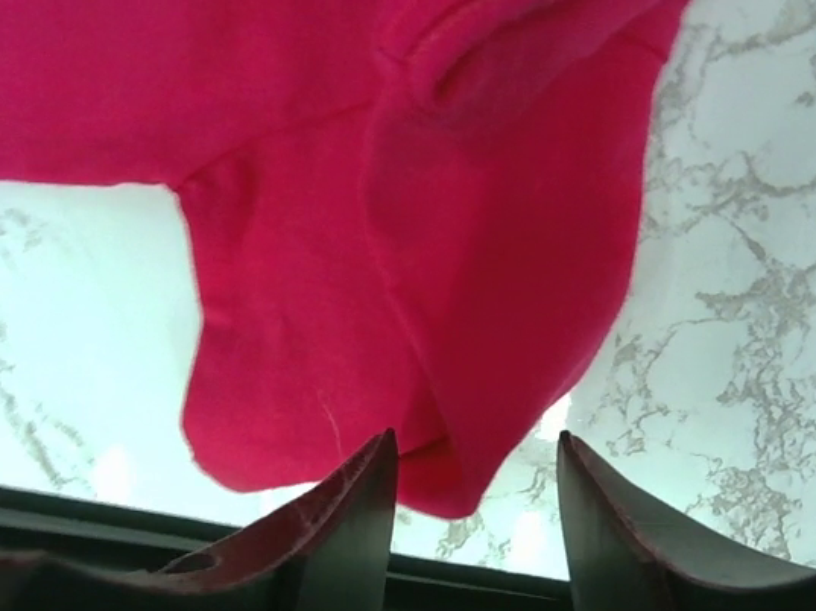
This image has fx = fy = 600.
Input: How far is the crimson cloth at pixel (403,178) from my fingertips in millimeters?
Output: About 72 millimetres
